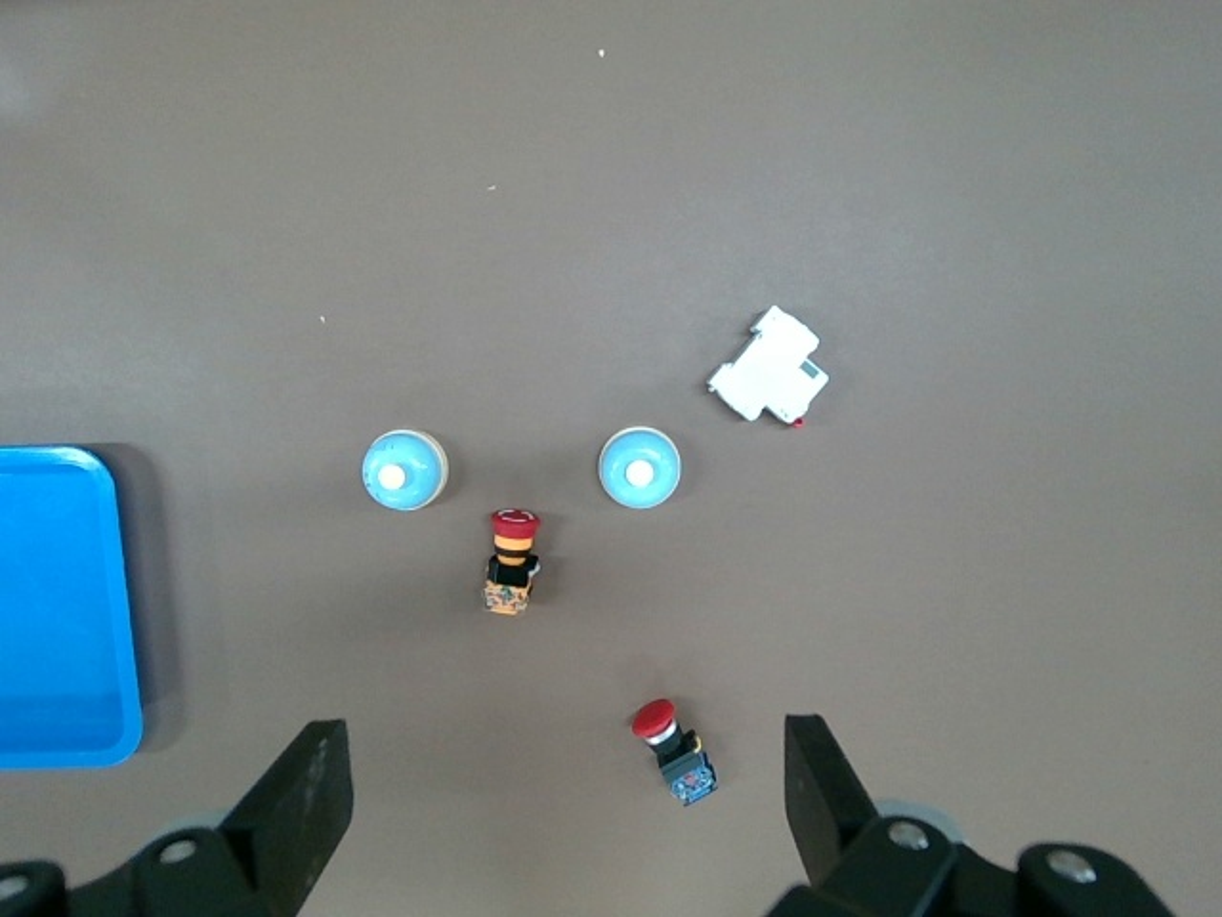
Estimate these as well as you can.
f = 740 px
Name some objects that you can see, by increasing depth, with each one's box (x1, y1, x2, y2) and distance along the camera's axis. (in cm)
- blue round lid: [600, 426, 682, 508], 54.5 cm
- blue round lid: [363, 430, 449, 510], 55.0 cm
- toy figure: [483, 508, 540, 615], 57.1 cm
- toy figure: [632, 699, 718, 806], 58.2 cm
- blue plastic tray: [0, 447, 143, 770], 61.8 cm

